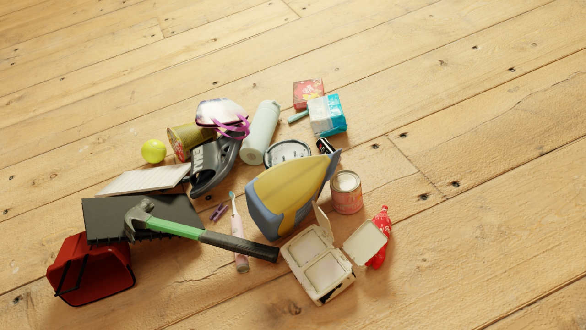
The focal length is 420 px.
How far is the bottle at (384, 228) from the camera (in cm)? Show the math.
Edge pixels: (384, 205), (374, 269)
Real size: about 12.8 cm
Apparent size = sqrt((384 - 374)^2 + (269 - 205)^2) = 65 px
Depth = focal length * real size / apparent size = 420 * 12.8 / 65 = 82.7 cm
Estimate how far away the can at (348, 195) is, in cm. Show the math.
Edge pixels: (346, 170), (346, 215)
Real size: about 9.6 cm
Apparent size = 215 - 170 = 45 px
Depth = focal length * real size / apparent size = 420 * 9.6 / 45 = 89.6 cm
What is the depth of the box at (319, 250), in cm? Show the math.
Edge pixels: (371, 219), (307, 294)
Real size: about 18.4 cm
Apparent size = sqrt((371 - 307)^2 + (294 - 219)^2) = 99 px
Depth = focal length * real size / apparent size = 420 * 18.4 / 99 = 78.1 cm
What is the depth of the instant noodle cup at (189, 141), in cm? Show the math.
Edge pixels: (177, 157), (213, 129)
Real size: about 12.4 cm
Apparent size = sqrt((213 - 177)^2 + (157 - 129)^2) = 46 px
Depth = focal length * real size / apparent size = 420 * 12.4 / 46 = 113.2 cm
